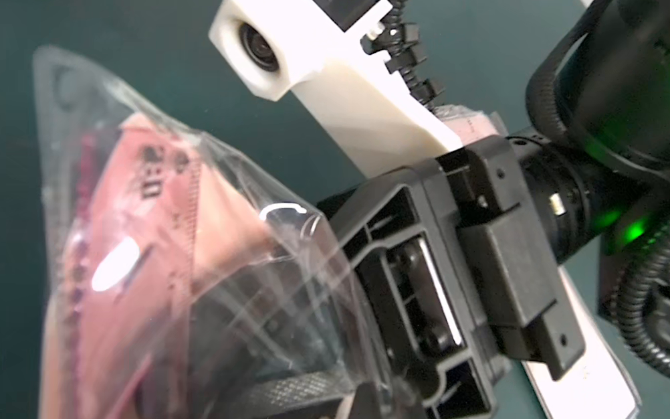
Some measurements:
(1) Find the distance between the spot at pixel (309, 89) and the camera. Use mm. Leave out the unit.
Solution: 137
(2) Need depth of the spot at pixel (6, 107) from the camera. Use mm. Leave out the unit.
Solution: 190
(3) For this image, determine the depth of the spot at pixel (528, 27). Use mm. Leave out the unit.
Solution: 449
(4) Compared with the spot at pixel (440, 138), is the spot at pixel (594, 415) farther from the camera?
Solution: Yep
